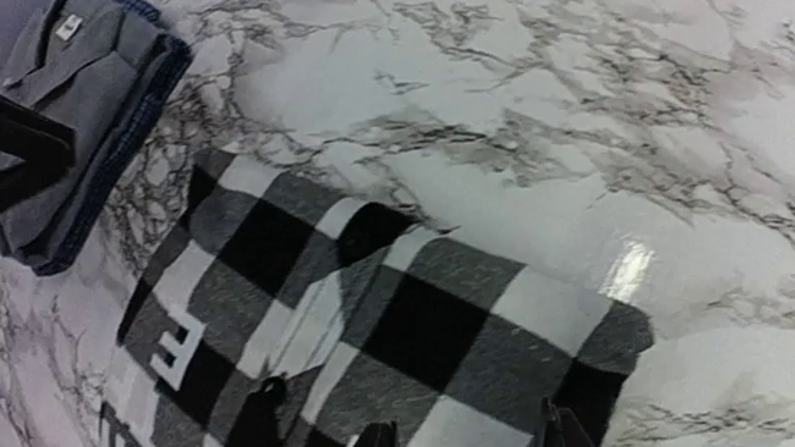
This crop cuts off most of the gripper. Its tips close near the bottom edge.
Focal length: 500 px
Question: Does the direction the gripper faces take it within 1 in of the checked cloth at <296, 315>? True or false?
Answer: False.

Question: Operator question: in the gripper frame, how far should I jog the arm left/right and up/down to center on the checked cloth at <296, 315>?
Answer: Left by 2.6 in / down by 2.0 in.

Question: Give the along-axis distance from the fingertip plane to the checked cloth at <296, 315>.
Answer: Around 3.9 in.

